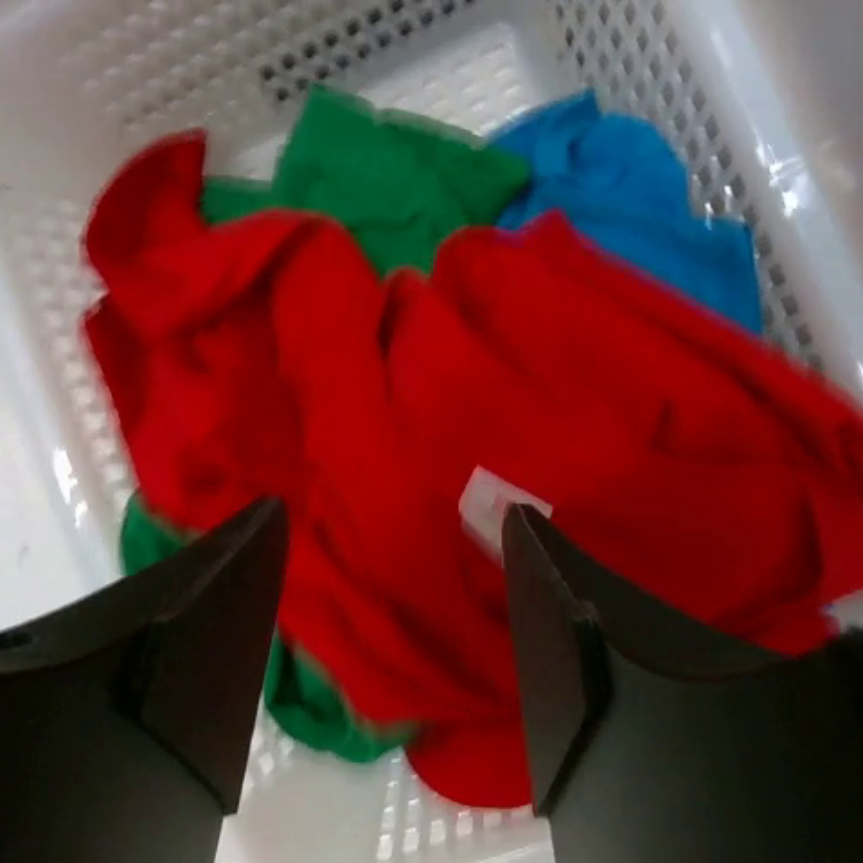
* **crumpled red t-shirt pixel:** 567,414
* **required lateral move for the blue t-shirt at pixel 648,218:** right
* **basket visible:** yep
